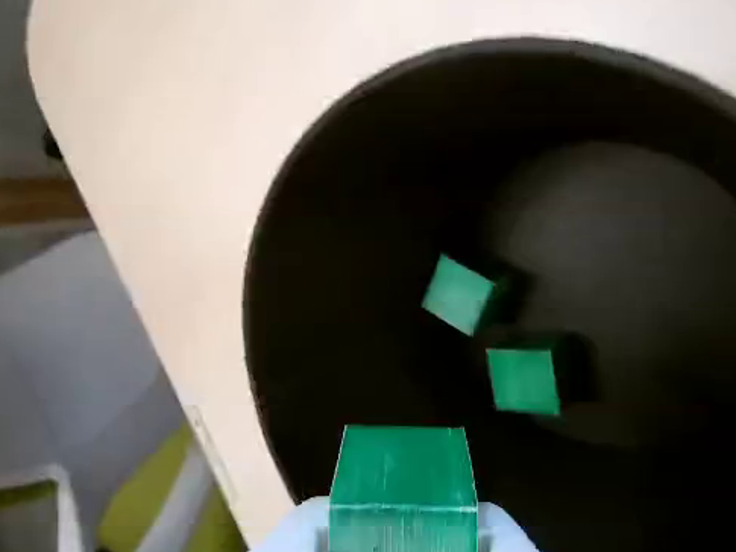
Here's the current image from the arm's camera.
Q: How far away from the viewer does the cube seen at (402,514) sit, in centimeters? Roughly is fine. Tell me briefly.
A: Looking through the camera, the cube seen at (402,514) is about 8 cm away.
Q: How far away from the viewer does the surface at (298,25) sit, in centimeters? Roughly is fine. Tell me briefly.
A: Looking through the camera, the surface at (298,25) is about 20 cm away.
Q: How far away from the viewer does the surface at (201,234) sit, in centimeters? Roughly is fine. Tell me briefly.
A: Looking through the camera, the surface at (201,234) is about 25 cm away.
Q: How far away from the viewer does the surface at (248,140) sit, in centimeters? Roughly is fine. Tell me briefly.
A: Looking through the camera, the surface at (248,140) is about 22 cm away.
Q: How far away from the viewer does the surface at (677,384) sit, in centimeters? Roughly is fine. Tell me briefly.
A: Looking through the camera, the surface at (677,384) is about 16 cm away.
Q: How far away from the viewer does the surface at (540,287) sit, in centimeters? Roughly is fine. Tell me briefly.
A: Looking through the camera, the surface at (540,287) is about 18 cm away.
